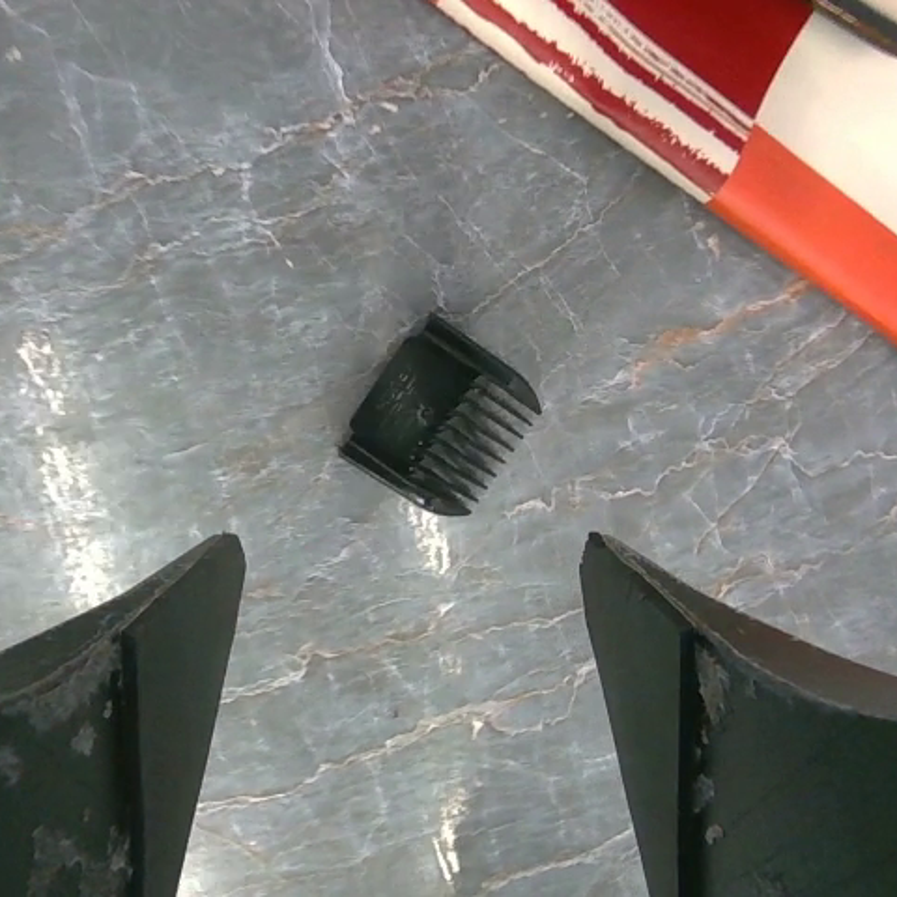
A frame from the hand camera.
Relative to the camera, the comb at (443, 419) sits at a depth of 21.3 cm.
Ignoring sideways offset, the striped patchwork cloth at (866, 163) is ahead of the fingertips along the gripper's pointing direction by 12.3 cm.
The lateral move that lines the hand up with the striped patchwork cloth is 13.6 cm right.
